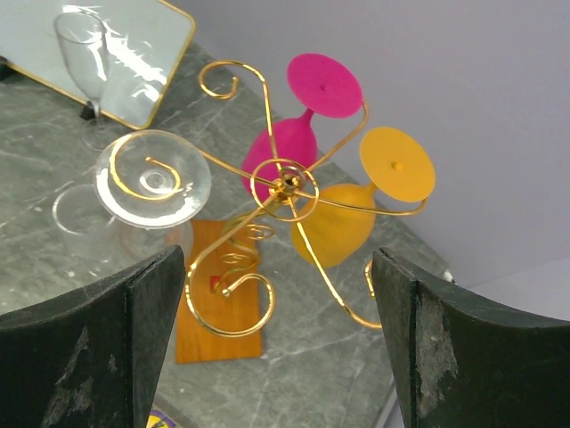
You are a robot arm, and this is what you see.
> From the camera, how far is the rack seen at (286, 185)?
0.273 metres
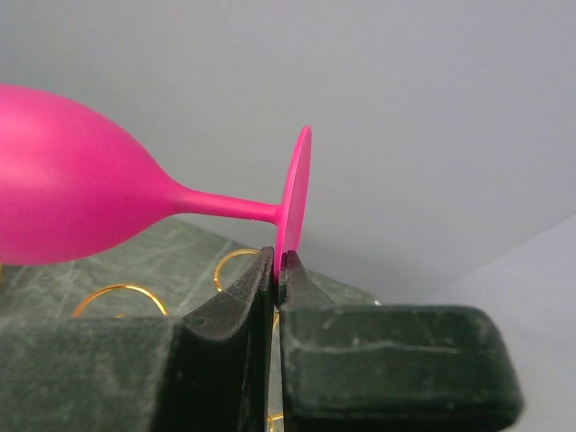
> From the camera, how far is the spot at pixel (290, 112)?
0.453 metres
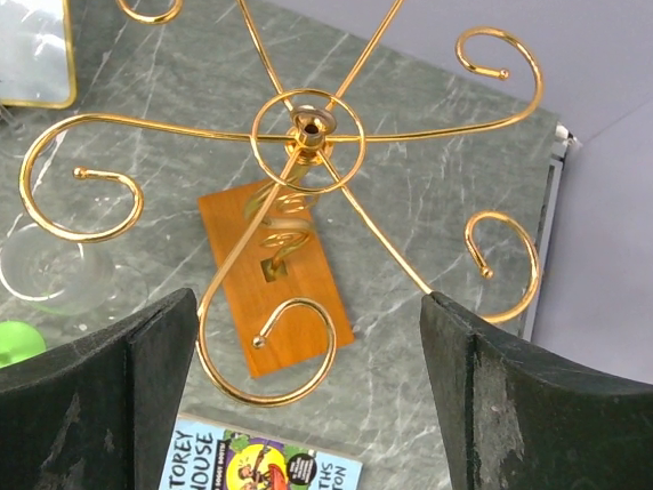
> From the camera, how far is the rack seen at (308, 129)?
0.216 metres
